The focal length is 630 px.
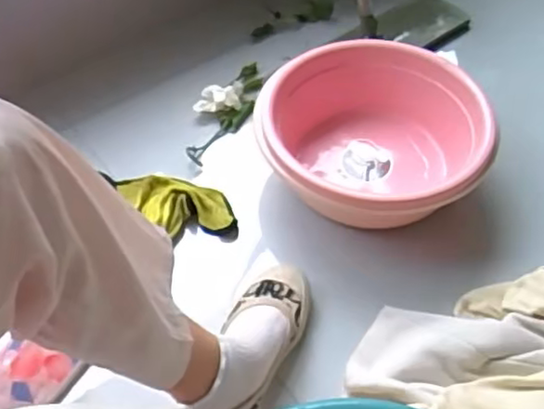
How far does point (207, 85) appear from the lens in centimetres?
104.0

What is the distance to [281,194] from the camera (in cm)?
100.7

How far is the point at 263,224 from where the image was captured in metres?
1.003

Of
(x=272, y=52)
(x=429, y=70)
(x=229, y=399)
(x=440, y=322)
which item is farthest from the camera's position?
(x=272, y=52)

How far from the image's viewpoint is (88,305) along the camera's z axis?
50.0 cm

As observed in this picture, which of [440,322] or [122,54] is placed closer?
[440,322]

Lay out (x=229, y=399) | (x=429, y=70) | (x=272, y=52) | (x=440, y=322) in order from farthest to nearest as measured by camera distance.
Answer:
1. (x=272, y=52)
2. (x=429, y=70)
3. (x=440, y=322)
4. (x=229, y=399)

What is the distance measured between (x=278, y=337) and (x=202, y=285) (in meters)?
0.284

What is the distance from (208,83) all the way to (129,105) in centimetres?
14.4

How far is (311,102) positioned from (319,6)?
0.317m

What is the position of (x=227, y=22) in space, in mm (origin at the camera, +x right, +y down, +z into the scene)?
(-83, -340, 1184)

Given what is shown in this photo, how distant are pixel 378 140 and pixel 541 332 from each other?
1.249 ft

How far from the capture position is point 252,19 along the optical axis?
1.189 m

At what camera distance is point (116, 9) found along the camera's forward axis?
1253 mm

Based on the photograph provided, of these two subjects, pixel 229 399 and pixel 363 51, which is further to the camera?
pixel 363 51

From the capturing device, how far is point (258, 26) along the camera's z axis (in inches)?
46.17

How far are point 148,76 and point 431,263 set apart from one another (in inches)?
23.60

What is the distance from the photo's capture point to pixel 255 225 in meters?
0.997

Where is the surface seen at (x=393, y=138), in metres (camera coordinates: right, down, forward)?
(0.189, -0.102, 0.985)

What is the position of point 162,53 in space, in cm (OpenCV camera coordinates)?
(-20.7, -28.6, 119.9)

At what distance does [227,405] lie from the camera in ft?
2.157

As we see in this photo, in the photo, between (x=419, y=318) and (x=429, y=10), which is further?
(x=429, y=10)

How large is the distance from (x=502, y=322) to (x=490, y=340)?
0.099 ft
